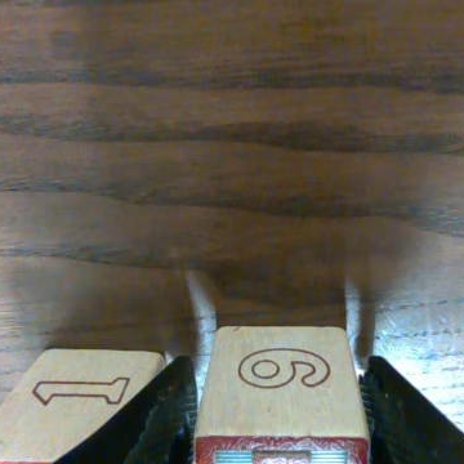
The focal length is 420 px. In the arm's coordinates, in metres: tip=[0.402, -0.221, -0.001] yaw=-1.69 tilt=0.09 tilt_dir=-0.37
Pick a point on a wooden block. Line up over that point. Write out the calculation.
Wooden block: at (281, 414)
Going straight down, the gripper lands at: (270, 365)
Error right in the picture: about 0.002 m
Error up in the picture: about 0.011 m (measured in the arm's xy plane; from this camera angle, the point appears below the landing spot)
Picture right, in the arm's axes = (cos(yaw), sin(yaw)) = (cos(-1.69), sin(-1.69)) = (-0.119, -0.993)
Picture up, in the arm's axes = (-sin(yaw), cos(yaw)) = (0.993, -0.119)
Move = error right * picture right + error up * picture up = 0.002 * (-0.119, -0.993) + 0.011 * (0.993, -0.119) = (0.011, -0.003) m
Goal = tip + move = (0.402, -0.221) + (0.011, -0.003) = (0.413, -0.224) m
Length of the move = sqrt(0.011^2 + (-0.003)^2) = 0.011 m
Lined up to begin with (within 0.02 m)? 0.011 < 0.02, so yes
